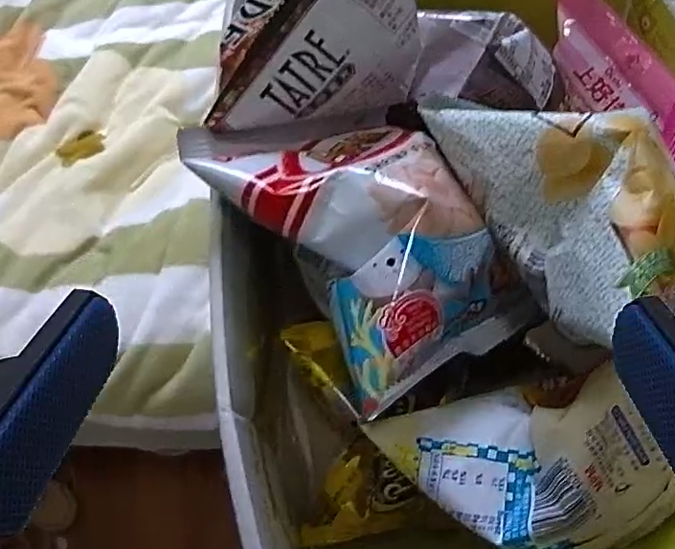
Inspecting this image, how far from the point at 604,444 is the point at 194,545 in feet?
2.913

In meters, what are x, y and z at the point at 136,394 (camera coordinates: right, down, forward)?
(-0.193, 0.123, 0.545)

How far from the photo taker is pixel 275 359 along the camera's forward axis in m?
0.284

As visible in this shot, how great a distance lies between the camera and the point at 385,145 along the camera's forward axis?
0.230 metres

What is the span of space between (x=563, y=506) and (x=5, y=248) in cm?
60.8

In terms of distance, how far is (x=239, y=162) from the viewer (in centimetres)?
21.7

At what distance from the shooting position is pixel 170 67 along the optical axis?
69.8 centimetres

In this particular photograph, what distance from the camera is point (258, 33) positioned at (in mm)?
217

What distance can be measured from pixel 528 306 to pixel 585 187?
69 millimetres

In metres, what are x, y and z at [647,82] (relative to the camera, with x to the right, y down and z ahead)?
(0.170, -0.098, 0.278)

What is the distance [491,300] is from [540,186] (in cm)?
5.0

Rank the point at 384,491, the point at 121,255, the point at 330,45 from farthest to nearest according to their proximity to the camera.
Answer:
the point at 121,255 → the point at 384,491 → the point at 330,45

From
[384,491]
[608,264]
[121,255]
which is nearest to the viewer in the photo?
[608,264]

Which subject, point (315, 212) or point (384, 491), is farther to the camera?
point (384, 491)

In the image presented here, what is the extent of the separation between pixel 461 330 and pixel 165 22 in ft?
2.273

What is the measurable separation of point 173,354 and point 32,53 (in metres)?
0.509

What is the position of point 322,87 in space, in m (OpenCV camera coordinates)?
(-0.007, -0.076, 0.232)

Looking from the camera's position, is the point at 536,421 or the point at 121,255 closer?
the point at 536,421

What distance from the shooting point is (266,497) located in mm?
212

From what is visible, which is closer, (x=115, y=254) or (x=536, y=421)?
(x=536, y=421)

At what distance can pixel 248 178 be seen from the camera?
21.2cm

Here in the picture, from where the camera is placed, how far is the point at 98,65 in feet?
2.292

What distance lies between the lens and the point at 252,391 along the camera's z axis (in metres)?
0.230
